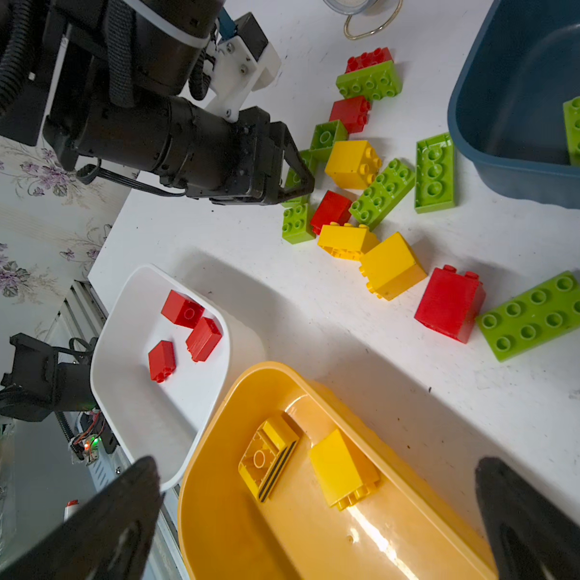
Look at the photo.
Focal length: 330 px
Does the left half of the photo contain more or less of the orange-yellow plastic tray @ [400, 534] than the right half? less
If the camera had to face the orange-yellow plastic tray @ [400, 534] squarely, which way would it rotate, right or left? right
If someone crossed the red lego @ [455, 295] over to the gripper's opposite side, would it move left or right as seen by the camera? left
